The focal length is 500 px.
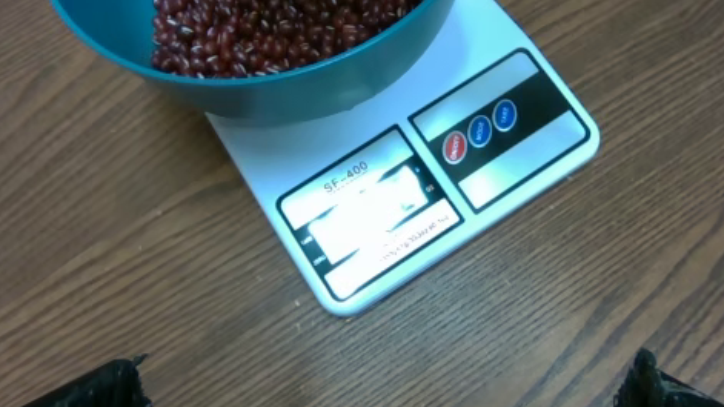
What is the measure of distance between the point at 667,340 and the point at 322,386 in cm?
15.3

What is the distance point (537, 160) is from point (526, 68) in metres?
0.046

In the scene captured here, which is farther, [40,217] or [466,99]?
[40,217]

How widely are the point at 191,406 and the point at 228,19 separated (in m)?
0.173

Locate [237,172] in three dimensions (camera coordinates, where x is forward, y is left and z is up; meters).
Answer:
(0.262, 0.064, 0.016)

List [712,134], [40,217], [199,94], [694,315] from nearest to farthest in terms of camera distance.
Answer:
[199,94] < [694,315] < [712,134] < [40,217]

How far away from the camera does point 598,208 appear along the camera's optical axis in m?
0.231

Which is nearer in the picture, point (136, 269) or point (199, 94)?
point (199, 94)

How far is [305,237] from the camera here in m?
0.228

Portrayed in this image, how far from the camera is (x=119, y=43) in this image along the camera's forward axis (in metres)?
0.197

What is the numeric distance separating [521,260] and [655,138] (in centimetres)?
9.2

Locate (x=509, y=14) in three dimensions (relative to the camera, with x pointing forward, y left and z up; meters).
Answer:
(0.272, -0.081, 0.104)

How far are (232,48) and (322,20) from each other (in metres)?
0.041

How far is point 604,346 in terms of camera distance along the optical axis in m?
0.211

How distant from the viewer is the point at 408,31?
0.162 metres

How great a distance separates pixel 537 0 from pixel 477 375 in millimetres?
202

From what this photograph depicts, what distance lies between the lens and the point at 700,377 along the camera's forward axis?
0.662ft

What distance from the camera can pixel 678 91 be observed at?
244mm

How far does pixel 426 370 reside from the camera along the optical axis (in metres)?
0.218

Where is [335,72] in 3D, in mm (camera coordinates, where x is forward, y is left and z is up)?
(159, 8, 41)

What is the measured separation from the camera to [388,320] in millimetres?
227

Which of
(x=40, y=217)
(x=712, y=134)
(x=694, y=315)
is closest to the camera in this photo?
(x=694, y=315)

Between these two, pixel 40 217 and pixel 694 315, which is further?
pixel 40 217
